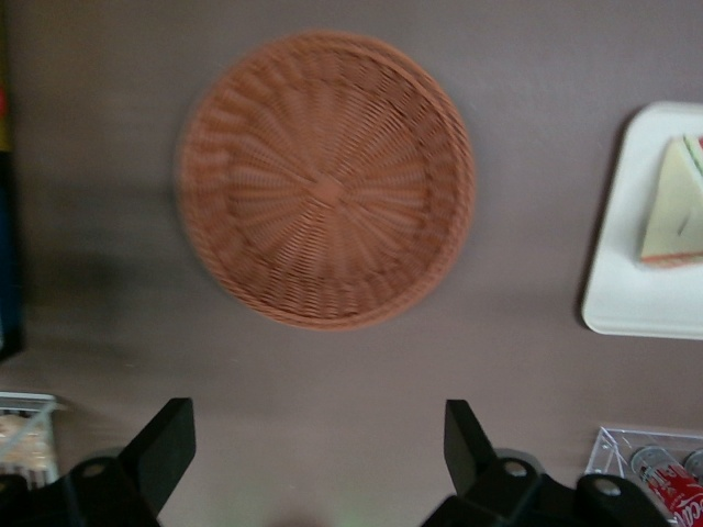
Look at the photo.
the empty basket @ (326,181) depth estimate: 46 centimetres
depth of the sandwich @ (671,214): 48 centimetres
the spot at pixel (600,181) range from camera: 48 centimetres
spatial distance the spot at pixel (600,181) to the empty basket @ (326,181): 31 centimetres
the spot at pixel (361,199) depth from viewpoint: 47 centimetres
measured distance the spot at pixel (361,199) to the sandwich @ (671,214): 35 centimetres
camera depth of the spot at pixel (654,289): 51 centimetres
